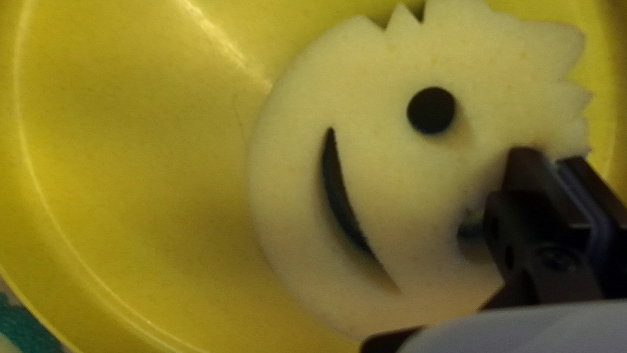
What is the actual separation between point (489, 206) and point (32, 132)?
0.566 feet

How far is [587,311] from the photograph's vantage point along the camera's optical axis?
0.255 ft

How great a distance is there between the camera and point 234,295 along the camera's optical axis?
23.7 cm

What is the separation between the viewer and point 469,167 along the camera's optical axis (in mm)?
158

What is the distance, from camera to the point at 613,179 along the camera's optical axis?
196 millimetres

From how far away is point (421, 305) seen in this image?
172mm

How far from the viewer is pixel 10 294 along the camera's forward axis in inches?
10.11

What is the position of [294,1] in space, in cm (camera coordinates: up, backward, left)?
(5.8, -18.8, 0.6)

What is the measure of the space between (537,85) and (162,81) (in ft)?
0.420

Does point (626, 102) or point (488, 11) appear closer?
point (488, 11)

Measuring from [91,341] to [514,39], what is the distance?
0.202m

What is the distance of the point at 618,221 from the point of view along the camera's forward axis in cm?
11.7

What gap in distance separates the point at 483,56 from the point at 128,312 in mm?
183

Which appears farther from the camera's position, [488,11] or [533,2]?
[533,2]

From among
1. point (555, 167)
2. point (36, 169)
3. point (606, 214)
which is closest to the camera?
point (606, 214)

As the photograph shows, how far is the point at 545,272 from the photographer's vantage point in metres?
0.107

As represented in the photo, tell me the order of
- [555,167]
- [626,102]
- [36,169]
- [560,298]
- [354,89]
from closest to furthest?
1. [560,298]
2. [555,167]
3. [354,89]
4. [626,102]
5. [36,169]

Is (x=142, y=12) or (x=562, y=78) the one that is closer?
(x=562, y=78)

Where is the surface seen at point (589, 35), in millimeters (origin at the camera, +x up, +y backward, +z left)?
(46, -181, -90)

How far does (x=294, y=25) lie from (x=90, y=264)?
5.30 inches

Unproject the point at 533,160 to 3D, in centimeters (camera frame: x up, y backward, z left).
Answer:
(0.4, -14.1, -5.6)

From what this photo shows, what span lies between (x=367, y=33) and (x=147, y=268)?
141 mm

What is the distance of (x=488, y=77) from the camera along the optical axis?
0.154m
